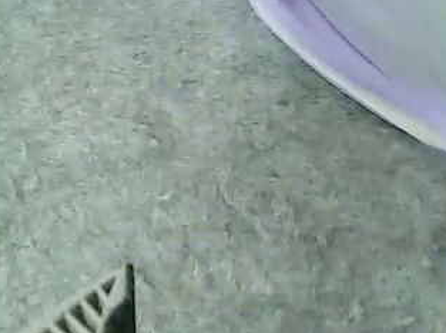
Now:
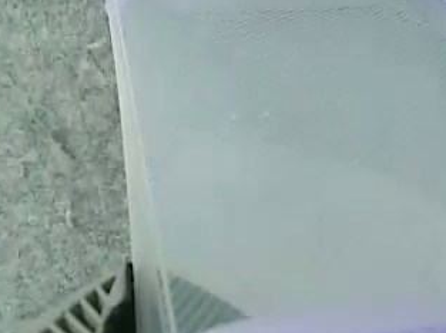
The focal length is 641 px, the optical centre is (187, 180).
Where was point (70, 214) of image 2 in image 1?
out of view
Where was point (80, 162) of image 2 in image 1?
[159, 291]
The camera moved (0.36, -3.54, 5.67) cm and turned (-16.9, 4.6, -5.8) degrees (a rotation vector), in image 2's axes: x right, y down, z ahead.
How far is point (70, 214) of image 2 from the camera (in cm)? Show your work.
Match in image 1: out of view, so can't triangulate
Depth by eye ≈ 26.3 cm
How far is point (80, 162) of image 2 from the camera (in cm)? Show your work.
Match in image 1: (159, 291)
Lens distortion: small
Without the rotation = (159, 291) rotated by (16.9, -4.6, 5.8) degrees = (106, 95)
Disparity in y = 95 − 162 = -67 px
Pixels from centre = 95 − 180 = -85 px
Depth = (focal length × move down − pixels from centre × move ahead) ÷ disparity = (641 × (-3.54) − (-85) × 5.67) ÷ (-67) = (-2269.14 − (-481.95)) ÷ (-67) = -1787.19 ÷ (-67) = 26.7 cm
